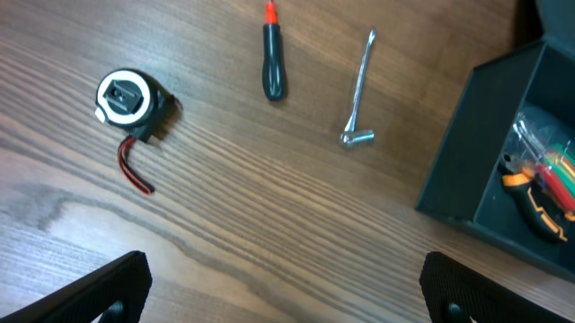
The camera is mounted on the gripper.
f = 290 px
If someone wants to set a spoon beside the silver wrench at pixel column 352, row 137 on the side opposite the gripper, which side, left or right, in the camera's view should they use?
right
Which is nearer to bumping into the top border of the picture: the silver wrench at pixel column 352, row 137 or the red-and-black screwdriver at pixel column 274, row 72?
the red-and-black screwdriver
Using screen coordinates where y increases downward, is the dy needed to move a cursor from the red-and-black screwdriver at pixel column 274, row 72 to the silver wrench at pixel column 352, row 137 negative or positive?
positive
